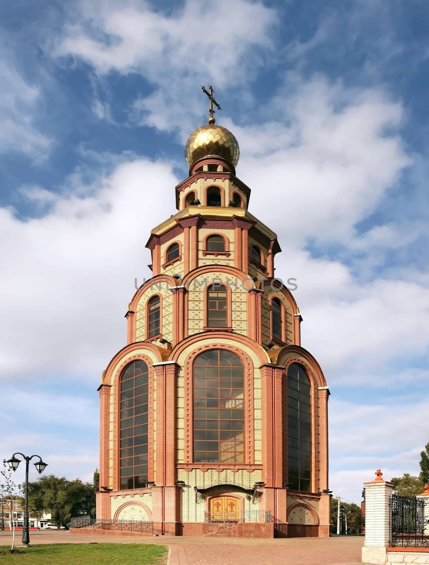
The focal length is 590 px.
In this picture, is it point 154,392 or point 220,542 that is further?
point 154,392

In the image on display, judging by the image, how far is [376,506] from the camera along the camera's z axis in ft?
61.7

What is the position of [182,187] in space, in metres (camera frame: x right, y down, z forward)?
(-2.50, -7.39, 45.62)

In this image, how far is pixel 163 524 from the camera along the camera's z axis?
103 feet

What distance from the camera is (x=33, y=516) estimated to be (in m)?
60.5

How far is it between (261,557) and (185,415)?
14630 mm

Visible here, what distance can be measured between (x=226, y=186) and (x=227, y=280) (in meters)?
8.99

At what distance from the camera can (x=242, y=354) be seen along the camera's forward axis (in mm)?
35344

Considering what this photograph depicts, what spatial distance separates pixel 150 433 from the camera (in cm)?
3447

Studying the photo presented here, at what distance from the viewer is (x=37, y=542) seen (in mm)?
26453

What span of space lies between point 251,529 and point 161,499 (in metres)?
5.32

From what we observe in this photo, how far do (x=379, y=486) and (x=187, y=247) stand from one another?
24105mm

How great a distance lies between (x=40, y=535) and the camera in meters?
34.0

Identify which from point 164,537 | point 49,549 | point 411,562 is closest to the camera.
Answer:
point 411,562

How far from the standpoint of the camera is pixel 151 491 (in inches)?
1304

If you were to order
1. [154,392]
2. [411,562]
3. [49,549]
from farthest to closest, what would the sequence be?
[154,392] → [49,549] → [411,562]

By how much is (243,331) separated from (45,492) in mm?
34654

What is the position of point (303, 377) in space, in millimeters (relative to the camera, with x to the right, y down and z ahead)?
(5700, 6120, 37781)

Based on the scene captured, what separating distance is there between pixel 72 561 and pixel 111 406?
19823 mm

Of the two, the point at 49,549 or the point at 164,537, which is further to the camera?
the point at 164,537

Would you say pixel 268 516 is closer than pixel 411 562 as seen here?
No

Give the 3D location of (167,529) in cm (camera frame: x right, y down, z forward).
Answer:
(-251, 1318, 3139)

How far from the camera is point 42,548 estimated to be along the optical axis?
2323cm
